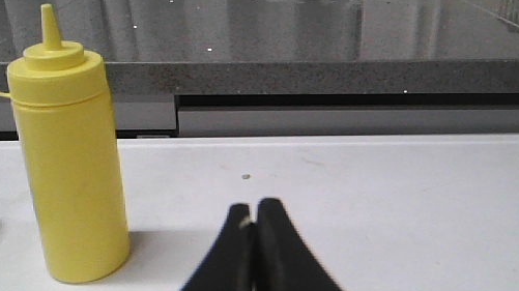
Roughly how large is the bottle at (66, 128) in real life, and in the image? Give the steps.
Physical size ≈ 20.0 cm
Edges: (41, 6), (98, 278)
Size in the image = sqrt((98 - 41)^2 + (278 - 6)^2) = 278 px
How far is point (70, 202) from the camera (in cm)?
35.3
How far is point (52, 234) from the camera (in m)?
0.363
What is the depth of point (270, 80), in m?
0.571
